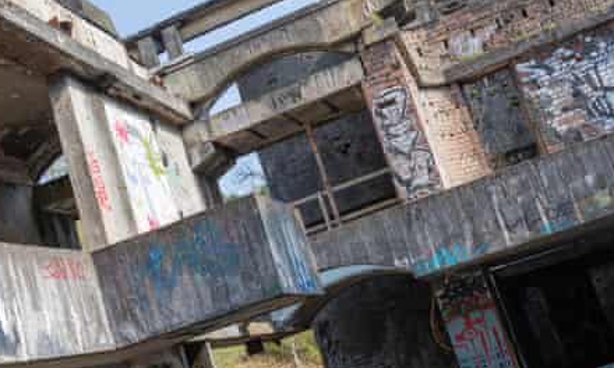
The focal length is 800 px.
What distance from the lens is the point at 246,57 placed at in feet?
48.1

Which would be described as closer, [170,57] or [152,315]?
[152,315]

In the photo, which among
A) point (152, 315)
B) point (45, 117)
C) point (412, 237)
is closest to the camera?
point (152, 315)

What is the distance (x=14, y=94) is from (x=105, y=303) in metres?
5.07

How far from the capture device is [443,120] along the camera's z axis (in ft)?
50.1

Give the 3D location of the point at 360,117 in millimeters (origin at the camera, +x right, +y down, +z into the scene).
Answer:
(1147, -1423, 17229)

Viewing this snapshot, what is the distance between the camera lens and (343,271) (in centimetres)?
1179

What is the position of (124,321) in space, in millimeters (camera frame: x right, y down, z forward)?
(-1957, 1475, 8550)

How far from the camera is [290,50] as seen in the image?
48.6ft

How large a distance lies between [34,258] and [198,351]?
3.47 meters

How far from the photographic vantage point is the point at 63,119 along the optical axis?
395 inches

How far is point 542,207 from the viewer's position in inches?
425

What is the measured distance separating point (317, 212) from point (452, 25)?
4778 mm

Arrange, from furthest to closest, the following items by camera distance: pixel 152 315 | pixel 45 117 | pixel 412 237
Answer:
pixel 45 117 > pixel 412 237 > pixel 152 315

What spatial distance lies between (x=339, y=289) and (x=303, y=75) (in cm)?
719

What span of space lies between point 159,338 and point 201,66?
7.35 meters

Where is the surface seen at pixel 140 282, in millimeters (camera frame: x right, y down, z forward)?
(-1799, 1059, 8588)

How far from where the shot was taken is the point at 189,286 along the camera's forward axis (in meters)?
8.39

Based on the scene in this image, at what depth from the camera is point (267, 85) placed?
18724 millimetres

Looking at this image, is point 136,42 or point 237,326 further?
point 136,42

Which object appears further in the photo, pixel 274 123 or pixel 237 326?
pixel 274 123

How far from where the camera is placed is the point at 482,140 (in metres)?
15.7

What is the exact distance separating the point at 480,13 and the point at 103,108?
337 inches
